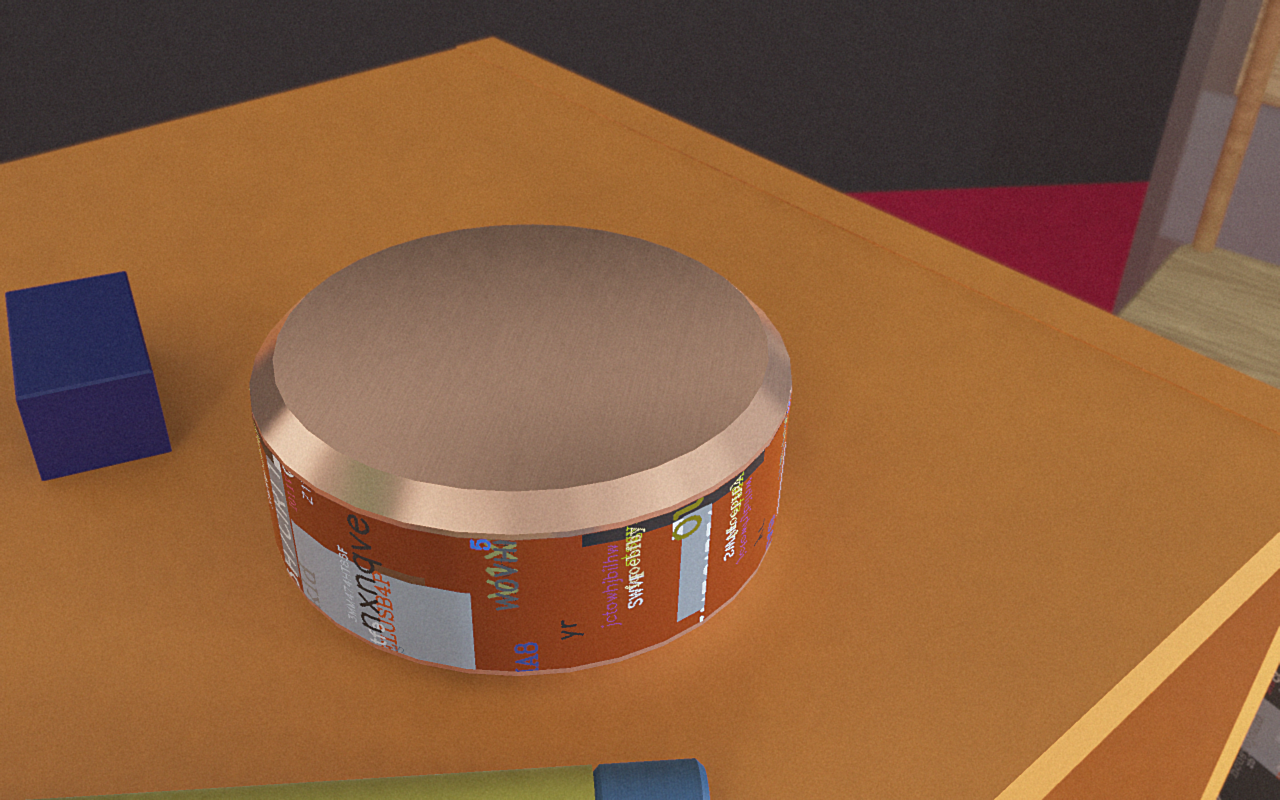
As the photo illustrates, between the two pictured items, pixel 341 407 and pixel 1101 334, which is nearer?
pixel 341 407

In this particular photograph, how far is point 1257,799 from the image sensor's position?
37.7 cm

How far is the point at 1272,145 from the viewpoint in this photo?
1.783 m

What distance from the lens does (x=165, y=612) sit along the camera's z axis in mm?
193

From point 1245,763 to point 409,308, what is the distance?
0.309 m

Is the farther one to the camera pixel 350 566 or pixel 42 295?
pixel 42 295

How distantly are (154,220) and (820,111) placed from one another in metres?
2.513

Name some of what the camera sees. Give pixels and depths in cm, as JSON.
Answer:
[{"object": "can", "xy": [522, 446], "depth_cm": 17.2}]

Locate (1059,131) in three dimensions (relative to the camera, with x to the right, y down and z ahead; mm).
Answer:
(946, -606, 2798)

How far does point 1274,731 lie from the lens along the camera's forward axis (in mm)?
364

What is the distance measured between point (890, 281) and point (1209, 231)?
151.5cm

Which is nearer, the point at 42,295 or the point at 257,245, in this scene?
the point at 42,295

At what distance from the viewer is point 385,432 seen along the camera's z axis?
6.86 inches

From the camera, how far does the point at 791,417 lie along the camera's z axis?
0.240 meters

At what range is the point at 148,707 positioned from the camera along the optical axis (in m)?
0.177

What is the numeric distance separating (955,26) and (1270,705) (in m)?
2.470

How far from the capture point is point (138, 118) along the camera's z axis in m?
2.496

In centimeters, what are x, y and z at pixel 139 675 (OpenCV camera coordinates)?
(-7.4, 4.0, 18.2)
